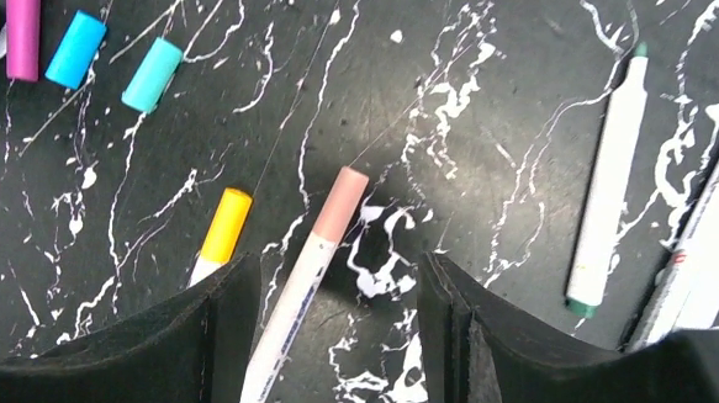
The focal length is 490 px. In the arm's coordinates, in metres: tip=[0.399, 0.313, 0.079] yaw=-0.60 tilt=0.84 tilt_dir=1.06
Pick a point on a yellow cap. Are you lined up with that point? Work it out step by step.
Yellow cap: pixel (225, 229)
Going straight down, the gripper lands at: (355, 240)
Gap right in the image ≈ -0.054 m
Gap up in the image ≈ 0.006 m
Image right, in the arm's axes = (cos(yaw), sin(yaw)) = (cos(-0.60), sin(-0.60)) = (0.825, -0.565)
Image up, in the arm's axes = (-sin(yaw), cos(yaw)) = (0.565, 0.825)
Move = gap right × image right + gap up × image up = -0.054 × (0.825, -0.565) + 0.006 × (0.565, 0.825) = (-0.041, 0.035) m
New position = tip + move = (0.399, 0.313) + (-0.041, 0.035) = (0.358, 0.348) m
Distance to move = √((-0.041)² + 0.035²) = 0.054 m
Lined up (within 0.02 m)? 0.054 ≥ 0.02, so no
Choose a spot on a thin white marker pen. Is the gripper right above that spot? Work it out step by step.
Thin white marker pen: pixel (718, 233)
Going straight down, the gripper lands at: (355, 240)
Gap right in the image ≈ 0.145 m
Gap up in the image ≈ 0.006 m
Image right, in the arm's axes = (cos(yaw), sin(yaw)) = (cos(-0.60), sin(-0.60)) = (0.825, -0.565)
Image up, in the arm's axes = (-sin(yaw), cos(yaw)) = (0.565, 0.825)
Move = gap right × image right + gap up × image up = 0.145 × (0.825, -0.565) + 0.006 × (0.565, 0.825) = (0.123, -0.077) m
New position = tip + move = (0.399, 0.313) + (0.123, -0.077) = (0.522, 0.236) m
Distance to move = √(0.123² + (-0.077)²) = 0.145 m
Lined up (within 0.02 m)? 0.145 ≥ 0.02, so no
